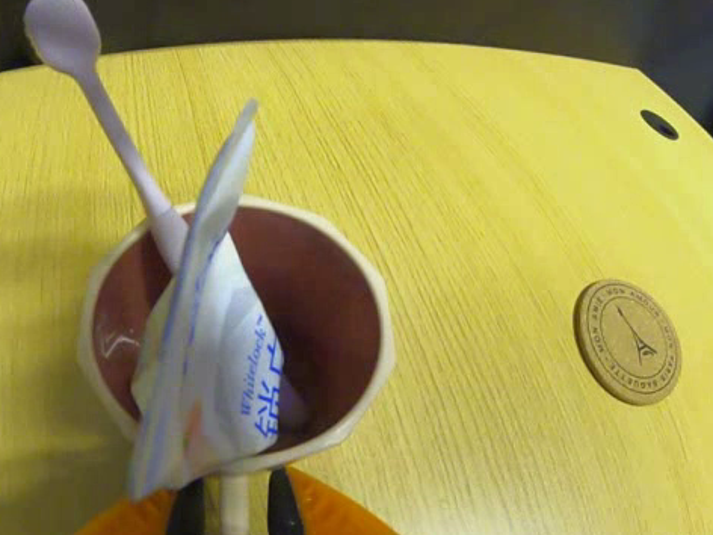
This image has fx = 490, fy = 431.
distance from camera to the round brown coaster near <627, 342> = 273 mm
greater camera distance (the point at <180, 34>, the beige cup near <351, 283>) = the point at <180, 34>
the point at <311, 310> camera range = 165 mm
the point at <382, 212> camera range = 283 mm
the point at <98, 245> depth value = 223 mm
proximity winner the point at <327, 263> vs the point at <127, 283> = the point at <127, 283>
